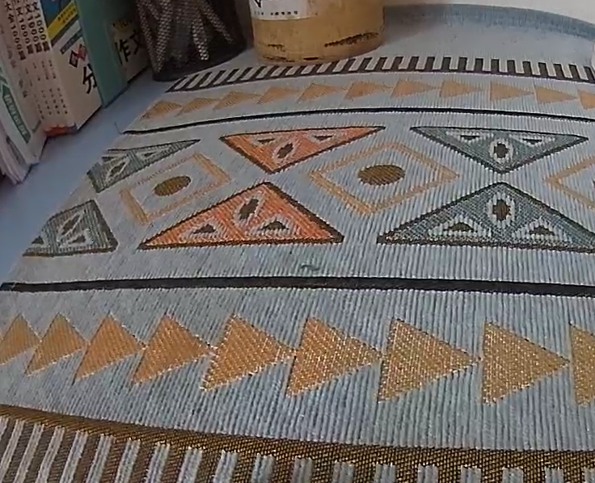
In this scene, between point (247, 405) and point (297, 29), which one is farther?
point (297, 29)

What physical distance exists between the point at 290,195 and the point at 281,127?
0.07 metres

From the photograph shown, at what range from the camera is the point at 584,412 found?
109 millimetres

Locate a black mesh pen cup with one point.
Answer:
(186, 14)

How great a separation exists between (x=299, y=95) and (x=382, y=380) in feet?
0.67

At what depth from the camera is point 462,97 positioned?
25.8 centimetres

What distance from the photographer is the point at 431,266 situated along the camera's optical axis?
0.16 m

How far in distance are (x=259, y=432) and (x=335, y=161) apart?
0.432 ft

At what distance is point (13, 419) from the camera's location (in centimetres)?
15.1

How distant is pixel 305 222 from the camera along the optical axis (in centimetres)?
19.2

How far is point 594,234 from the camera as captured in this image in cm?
15.9

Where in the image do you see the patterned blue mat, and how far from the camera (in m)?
[432,321], 0.143 m

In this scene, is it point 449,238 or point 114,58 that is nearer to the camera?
point 449,238

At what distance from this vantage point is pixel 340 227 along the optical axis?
186 millimetres

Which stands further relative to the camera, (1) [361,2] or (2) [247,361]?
(1) [361,2]

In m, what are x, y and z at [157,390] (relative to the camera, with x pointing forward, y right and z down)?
(0.145, -0.045, 0.043)

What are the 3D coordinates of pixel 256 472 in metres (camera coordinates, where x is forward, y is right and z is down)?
(0.118, -0.013, 0.058)

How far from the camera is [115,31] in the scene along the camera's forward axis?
362 mm

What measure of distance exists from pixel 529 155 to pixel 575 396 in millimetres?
126
